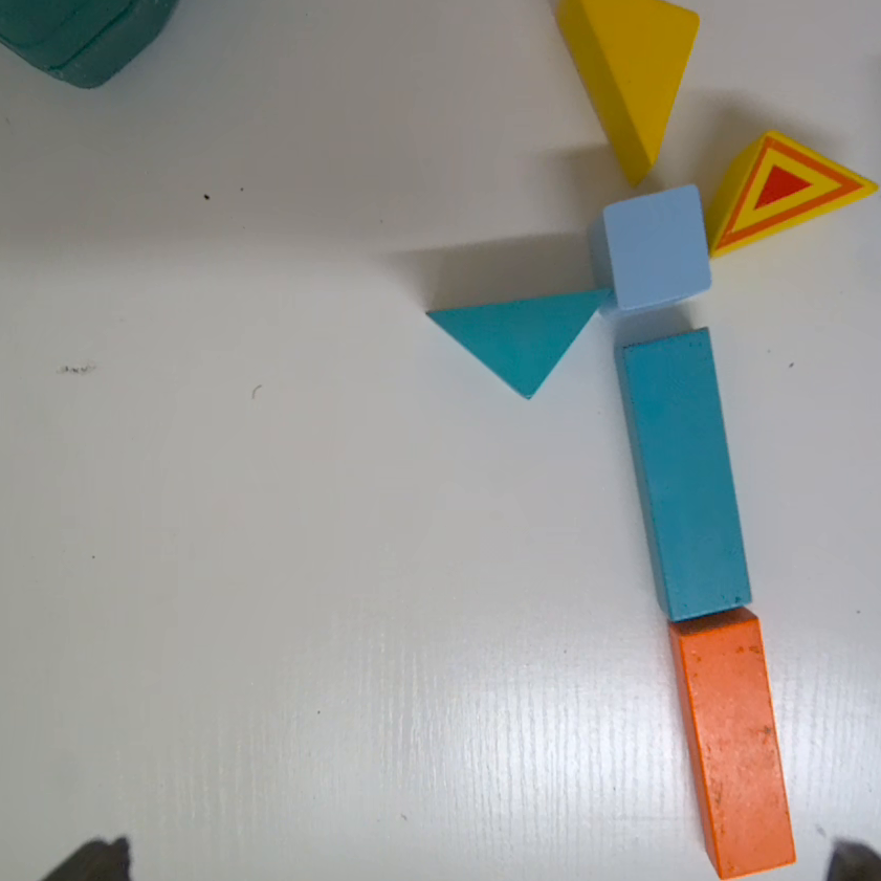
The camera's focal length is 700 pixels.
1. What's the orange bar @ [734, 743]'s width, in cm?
About 3.1 cm across.
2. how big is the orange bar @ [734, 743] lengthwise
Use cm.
That's around 9.2 cm.
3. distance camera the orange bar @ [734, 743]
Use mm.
I'd estimate 248 mm.
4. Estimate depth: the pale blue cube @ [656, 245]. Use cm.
21.2 cm or so.
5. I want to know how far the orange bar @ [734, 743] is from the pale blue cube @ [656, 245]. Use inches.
About 6.4 in, straight-line.
